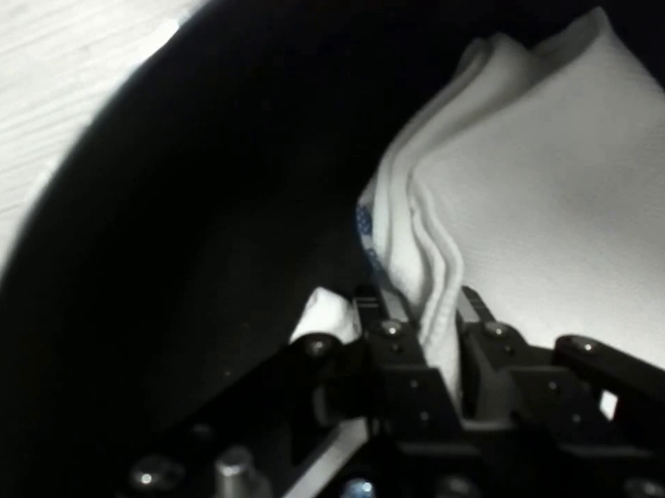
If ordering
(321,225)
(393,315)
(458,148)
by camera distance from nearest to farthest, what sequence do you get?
(393,315)
(458,148)
(321,225)

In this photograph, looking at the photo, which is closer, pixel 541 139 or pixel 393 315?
pixel 393 315

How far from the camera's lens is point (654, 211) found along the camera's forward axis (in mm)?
181

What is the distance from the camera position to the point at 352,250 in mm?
187

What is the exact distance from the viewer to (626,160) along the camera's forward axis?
0.582 ft

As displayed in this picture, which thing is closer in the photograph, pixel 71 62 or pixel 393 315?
pixel 393 315

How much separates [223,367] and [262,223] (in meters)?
0.059

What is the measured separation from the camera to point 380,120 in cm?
17.5

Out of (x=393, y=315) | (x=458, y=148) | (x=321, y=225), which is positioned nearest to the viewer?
(x=393, y=315)

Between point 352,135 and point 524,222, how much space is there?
0.066m

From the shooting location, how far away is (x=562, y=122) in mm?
170

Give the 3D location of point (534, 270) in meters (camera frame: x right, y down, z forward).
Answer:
(0.071, 0.008, 0.181)

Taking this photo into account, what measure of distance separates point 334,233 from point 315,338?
0.073m

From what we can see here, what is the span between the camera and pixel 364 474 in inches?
3.39

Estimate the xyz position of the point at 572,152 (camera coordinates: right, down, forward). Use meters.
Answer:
(0.081, -0.033, 0.174)

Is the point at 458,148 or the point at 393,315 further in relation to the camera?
the point at 458,148

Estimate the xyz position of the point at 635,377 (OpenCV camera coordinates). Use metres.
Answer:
(0.066, 0.028, 0.113)

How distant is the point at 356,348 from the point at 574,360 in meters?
0.050

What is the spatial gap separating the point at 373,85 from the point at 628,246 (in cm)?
10.7

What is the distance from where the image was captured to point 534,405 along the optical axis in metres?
0.096

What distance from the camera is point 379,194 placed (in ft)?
0.533

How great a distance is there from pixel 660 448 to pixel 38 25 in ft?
0.717

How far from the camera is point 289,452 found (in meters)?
0.107
